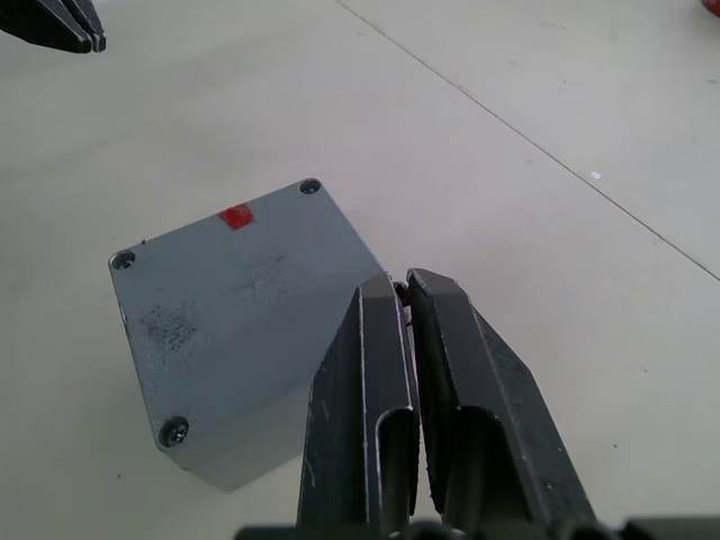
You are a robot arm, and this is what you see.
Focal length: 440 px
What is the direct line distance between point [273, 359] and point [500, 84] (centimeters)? I get 27.1 centimetres.
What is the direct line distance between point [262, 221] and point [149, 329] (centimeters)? I get 5.0 centimetres.
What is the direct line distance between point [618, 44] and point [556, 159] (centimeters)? I get 16.4 centimetres.
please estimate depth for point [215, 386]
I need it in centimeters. Estimated at 11.6 centimetres.
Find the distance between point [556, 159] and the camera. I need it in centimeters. Approximately 26.0 centimetres.
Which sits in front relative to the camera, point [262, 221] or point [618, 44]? point [262, 221]
